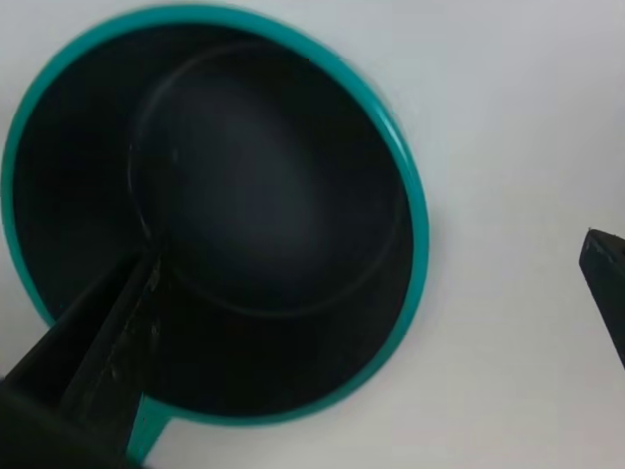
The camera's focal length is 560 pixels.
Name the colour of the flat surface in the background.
The surface is white or pale grey.

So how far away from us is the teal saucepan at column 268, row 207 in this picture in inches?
About 8.2 inches.

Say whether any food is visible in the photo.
No, none is visible.

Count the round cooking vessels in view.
There is one round cooking vessel.

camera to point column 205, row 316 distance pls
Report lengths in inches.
About 8.5 inches.

